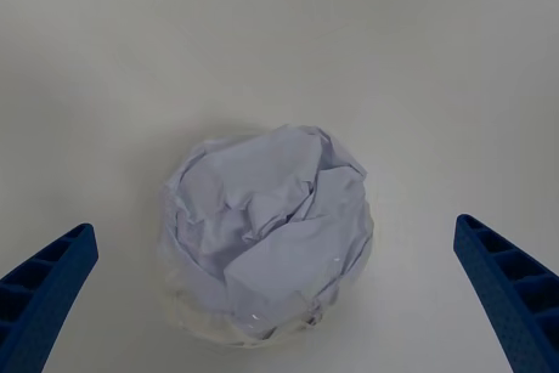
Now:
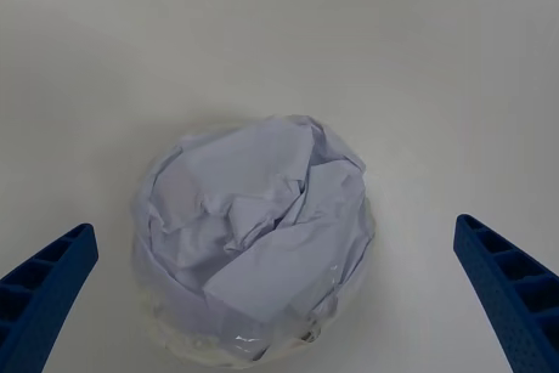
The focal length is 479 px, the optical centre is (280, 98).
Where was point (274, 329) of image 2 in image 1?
[282, 311]
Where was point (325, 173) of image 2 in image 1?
[331, 177]
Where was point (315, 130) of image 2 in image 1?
[323, 139]
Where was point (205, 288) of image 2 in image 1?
[226, 271]
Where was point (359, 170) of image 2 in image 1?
[360, 176]
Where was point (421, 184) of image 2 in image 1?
[414, 194]
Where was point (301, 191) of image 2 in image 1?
[311, 191]
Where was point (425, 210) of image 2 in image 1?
[418, 219]
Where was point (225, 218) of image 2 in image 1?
[244, 211]
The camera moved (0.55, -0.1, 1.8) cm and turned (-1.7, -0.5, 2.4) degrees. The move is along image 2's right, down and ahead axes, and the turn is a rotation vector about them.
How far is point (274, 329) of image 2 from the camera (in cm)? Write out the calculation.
Match in image 1: (282, 311)
Lens distortion: small
With the camera's turn undone = (282, 311) rotated by (1.7, 0.5, -2.4) degrees = (295, 294)
Parallax in y = 294 - 329 = -35 px
Pixels from centre = 294 - 98 = 196 px
Depth = (focal length * move down - pixels from centre * move ahead) / parallax = (479 * (-0.1) - 196 * 1.8) / (-35) = (-47.9 - 352.8) / (-35) = -400.7 / (-35) = 11.4 cm
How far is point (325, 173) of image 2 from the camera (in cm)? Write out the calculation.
Match in image 1: (331, 177)
Lens distortion: small
With the camera's turn undone = (331, 177) rotated by (1.7, 0.5, -2.4) degrees = (338, 160)
Parallax in x = 338 - 325 = 13 px
Pixels from centre = 338 - 280 = 58 px
Depth = (focal length * move right - pixels from centre * move ahead) / parallax = (479 * 0.55 - 58 * 1.8) / 13 = (263.45 - 104.4) / 13 = 159.05 / 13 = 12.2 cm
